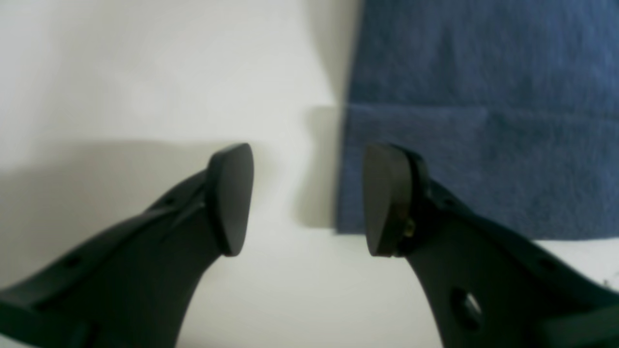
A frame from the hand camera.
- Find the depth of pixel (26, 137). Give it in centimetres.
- ~14.7 cm
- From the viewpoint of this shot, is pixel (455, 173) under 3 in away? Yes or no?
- no
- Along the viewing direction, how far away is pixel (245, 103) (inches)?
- ~5.6 in
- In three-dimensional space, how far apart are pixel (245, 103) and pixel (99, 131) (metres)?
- ~0.085 m
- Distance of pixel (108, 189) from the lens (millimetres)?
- ~150 mm
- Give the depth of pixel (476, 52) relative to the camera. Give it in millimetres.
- ~138 mm
